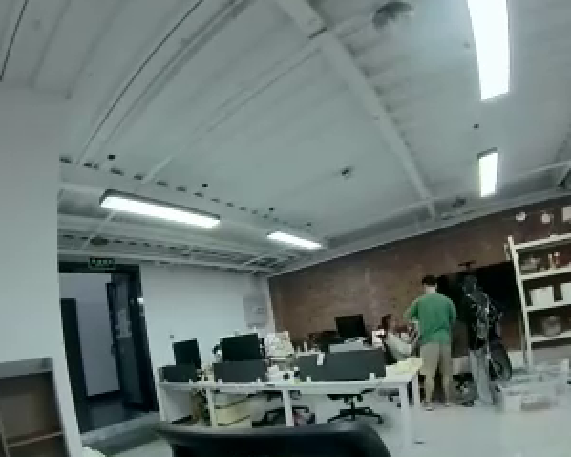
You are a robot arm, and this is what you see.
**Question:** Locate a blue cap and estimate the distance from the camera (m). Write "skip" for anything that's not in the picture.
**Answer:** skip

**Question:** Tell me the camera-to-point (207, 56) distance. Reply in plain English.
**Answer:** The camera is 1.76 metres from point (207, 56).

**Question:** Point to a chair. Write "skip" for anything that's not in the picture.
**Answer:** (289, 450)

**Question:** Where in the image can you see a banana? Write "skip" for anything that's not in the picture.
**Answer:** skip

